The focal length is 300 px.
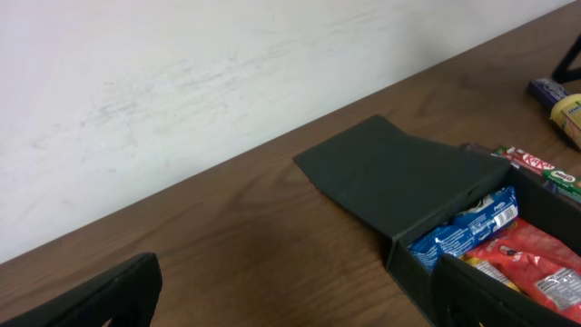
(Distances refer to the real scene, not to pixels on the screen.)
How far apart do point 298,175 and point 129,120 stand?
0.28 m

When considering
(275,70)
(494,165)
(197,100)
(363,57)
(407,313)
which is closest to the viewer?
(407,313)

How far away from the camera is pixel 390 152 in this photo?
0.50 m

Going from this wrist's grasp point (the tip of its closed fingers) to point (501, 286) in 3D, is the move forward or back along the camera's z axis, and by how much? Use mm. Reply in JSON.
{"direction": "back", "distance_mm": 25}

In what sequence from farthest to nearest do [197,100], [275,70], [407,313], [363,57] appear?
[363,57] > [275,70] > [197,100] > [407,313]

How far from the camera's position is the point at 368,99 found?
0.63 metres

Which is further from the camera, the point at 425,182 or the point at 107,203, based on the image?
the point at 107,203

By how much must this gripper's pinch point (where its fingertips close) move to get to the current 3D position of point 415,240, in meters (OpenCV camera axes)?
(0.150, 0.059, 0.261)

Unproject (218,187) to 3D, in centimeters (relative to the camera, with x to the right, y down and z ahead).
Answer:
(-12.9, 4.2, 51.5)

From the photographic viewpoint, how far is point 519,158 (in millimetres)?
454

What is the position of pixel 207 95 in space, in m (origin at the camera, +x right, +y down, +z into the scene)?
(-0.137, -0.110, 0.476)

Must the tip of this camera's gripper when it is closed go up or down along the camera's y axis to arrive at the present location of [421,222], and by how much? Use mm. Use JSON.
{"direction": "down", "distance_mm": 36}

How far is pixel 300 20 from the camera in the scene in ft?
1.55

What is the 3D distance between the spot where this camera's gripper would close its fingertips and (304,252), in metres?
0.34

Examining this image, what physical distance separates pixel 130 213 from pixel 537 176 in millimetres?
645

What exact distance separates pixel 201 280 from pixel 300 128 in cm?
33.0

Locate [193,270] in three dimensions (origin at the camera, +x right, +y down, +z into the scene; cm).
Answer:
(-14.1, 15.2, 41.9)

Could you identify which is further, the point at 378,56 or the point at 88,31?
the point at 378,56

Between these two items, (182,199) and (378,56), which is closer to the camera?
(182,199)

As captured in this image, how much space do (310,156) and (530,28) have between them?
0.69 meters

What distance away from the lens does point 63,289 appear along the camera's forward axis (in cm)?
42.2

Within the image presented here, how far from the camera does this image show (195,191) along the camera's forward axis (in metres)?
0.52

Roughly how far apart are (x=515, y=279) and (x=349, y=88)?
0.42m

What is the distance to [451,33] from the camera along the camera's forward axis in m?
0.65

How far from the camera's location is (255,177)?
0.52 m

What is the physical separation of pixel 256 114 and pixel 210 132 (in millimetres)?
89

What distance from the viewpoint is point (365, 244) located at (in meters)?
0.41
